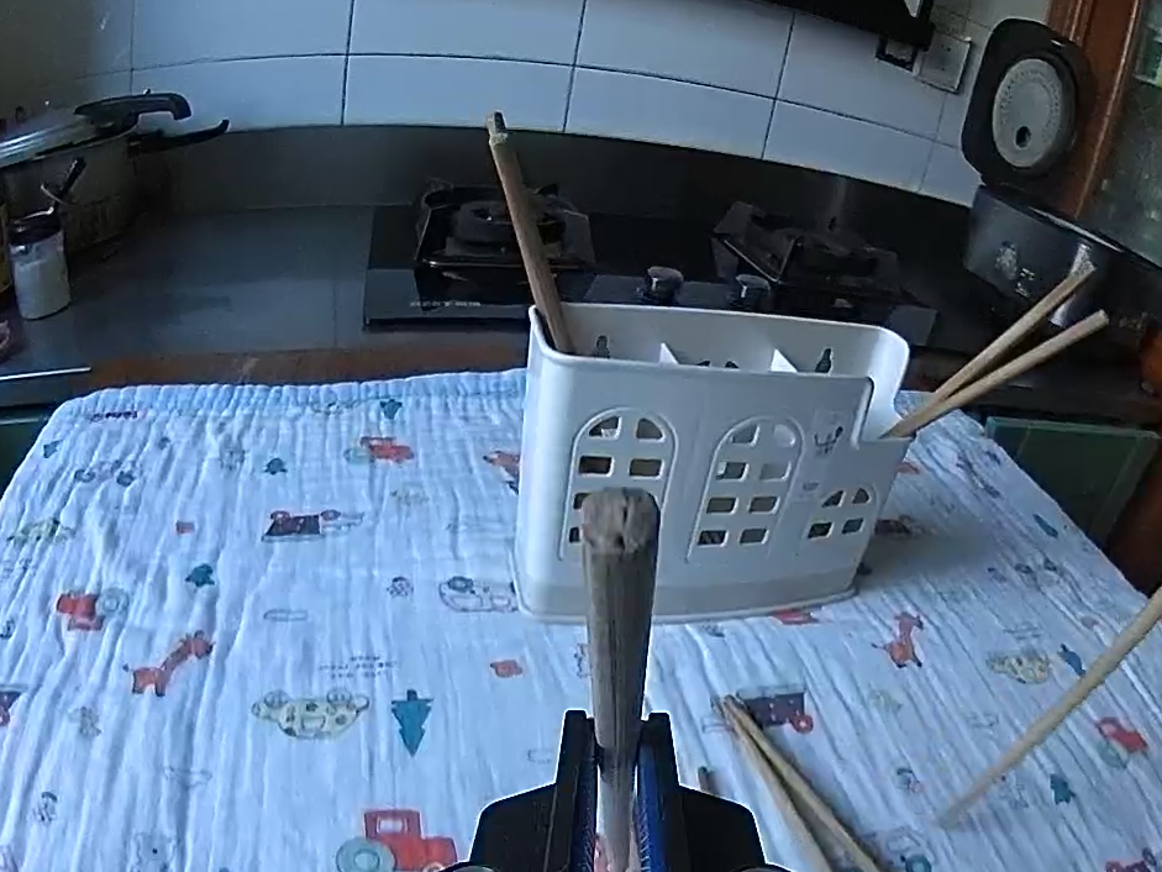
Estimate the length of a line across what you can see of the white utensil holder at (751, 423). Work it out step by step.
Real span ≈ 15.6 cm
Edges: (704, 617), (722, 311)
Span in the image = √((722 - 704)² + (617 - 311)²) = 307 px
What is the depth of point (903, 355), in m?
0.376
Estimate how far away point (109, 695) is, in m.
0.286
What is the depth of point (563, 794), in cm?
10.0
